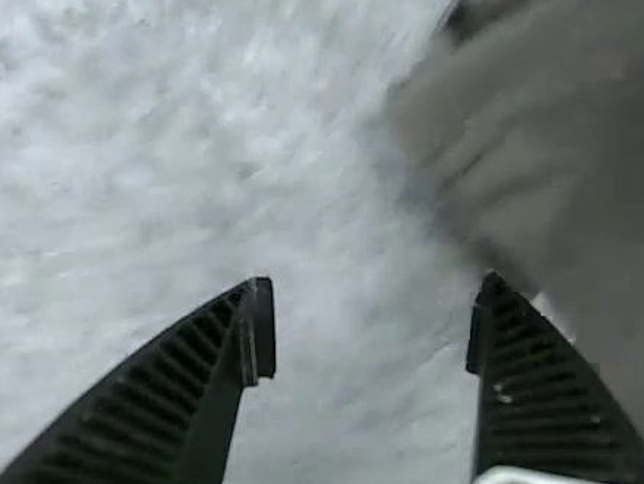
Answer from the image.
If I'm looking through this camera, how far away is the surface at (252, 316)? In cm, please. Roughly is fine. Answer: The surface at (252, 316) sits about 12cm away.
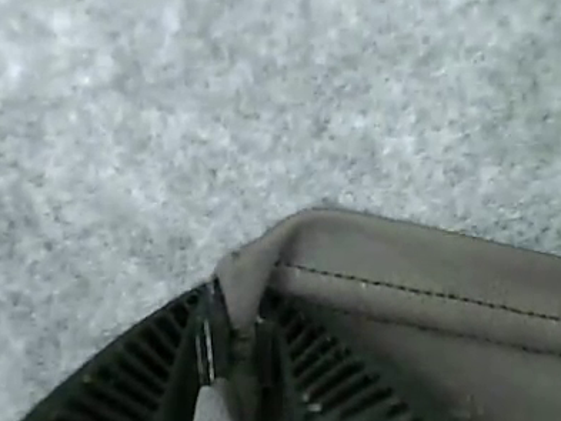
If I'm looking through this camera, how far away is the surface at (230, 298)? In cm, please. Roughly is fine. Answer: The surface at (230, 298) sits about 12cm away.
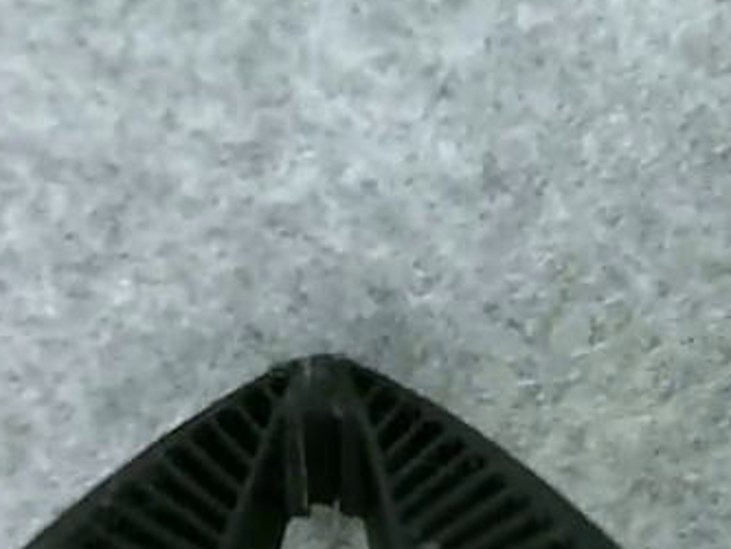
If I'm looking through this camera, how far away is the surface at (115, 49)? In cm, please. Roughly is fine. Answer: The surface at (115, 49) sits about 15cm away.
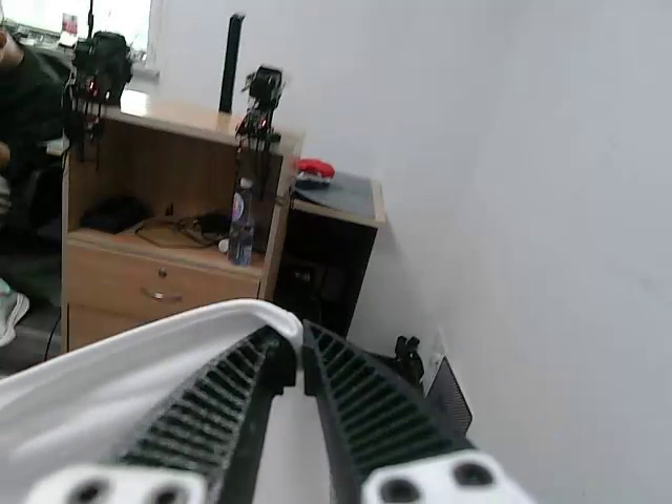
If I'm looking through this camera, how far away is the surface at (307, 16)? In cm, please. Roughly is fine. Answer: The surface at (307, 16) sits about 154cm away.
